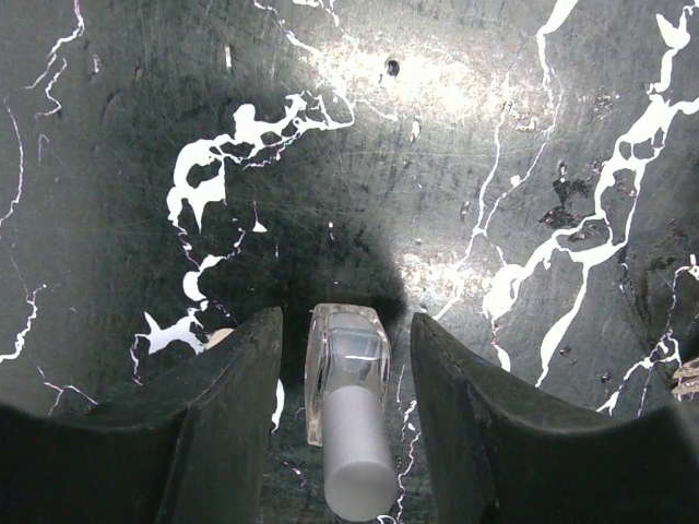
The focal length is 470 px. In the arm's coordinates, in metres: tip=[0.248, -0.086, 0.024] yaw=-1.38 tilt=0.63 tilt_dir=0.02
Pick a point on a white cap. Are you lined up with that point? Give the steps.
White cap: pixel (360, 477)
Going straight down, the gripper lands at: (343, 322)
Error right in the picture ≈ -0.002 m
Error up in the picture ≈ -0.011 m
Picture right, in the arm's axes = (cos(yaw), sin(yaw)) = (cos(-1.38), sin(-1.38)) = (0.190, -0.982)
Picture up, in the arm's axes = (-sin(yaw), cos(yaw)) = (0.982, 0.190)
Move = error right × picture right + error up × picture up = -0.002 × (0.190, -0.982) + (-0.011) × (0.982, 0.190) = (-0.011, 0.000) m
New position = tip + move = (0.248, -0.086) + (-0.011, 0.000) = (0.237, -0.086) m
Length of the move = √((-0.011)² + 0.000²) = 0.011 m
Lined up (within 0.02 m)? 0.011 < 0.02, so yes
